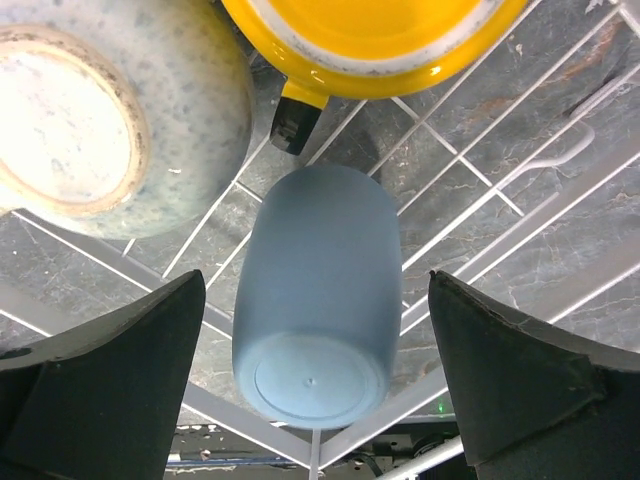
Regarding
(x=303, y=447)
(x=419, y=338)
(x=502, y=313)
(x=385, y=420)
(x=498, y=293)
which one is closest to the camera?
(x=502, y=313)

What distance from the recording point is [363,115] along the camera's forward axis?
0.755ft

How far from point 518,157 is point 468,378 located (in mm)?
173

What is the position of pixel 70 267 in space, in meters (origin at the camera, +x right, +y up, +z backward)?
(-0.195, -0.021, -0.302)

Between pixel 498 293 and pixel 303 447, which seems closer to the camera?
pixel 303 447

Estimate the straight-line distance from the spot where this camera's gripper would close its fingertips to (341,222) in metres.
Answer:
0.026

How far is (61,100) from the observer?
0.104 meters

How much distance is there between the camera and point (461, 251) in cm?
27.2

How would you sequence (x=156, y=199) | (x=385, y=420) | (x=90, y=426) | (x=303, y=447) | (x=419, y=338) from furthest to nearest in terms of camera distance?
1. (x=419, y=338)
2. (x=303, y=447)
3. (x=385, y=420)
4. (x=156, y=199)
5. (x=90, y=426)

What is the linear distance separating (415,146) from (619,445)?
0.199 m

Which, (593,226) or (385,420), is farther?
(593,226)

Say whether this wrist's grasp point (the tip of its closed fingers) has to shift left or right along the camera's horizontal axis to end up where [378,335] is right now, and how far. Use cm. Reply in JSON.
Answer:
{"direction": "right", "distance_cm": 2.1}

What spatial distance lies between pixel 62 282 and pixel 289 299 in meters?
0.271

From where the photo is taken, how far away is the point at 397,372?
338 mm

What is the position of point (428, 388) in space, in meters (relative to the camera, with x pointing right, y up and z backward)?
(0.053, -0.072, -0.191)

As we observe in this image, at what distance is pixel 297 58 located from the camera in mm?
97

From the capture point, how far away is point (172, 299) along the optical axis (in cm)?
11.7

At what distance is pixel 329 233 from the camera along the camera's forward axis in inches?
5.77

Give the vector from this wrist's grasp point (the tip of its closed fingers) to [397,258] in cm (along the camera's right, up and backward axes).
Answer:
(3.4, 1.0, -1.1)

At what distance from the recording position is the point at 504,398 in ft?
0.298

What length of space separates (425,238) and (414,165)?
0.054m

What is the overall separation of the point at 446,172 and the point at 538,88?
6.7 cm

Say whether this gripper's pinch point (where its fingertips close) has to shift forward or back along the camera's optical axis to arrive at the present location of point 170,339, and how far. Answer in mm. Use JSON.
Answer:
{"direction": "back", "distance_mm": 34}

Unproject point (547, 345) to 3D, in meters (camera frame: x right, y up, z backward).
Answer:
(0.047, -0.022, -0.081)

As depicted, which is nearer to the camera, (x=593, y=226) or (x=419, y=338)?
(x=593, y=226)

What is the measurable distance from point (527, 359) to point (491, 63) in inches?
7.31

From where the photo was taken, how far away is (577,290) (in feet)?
0.514
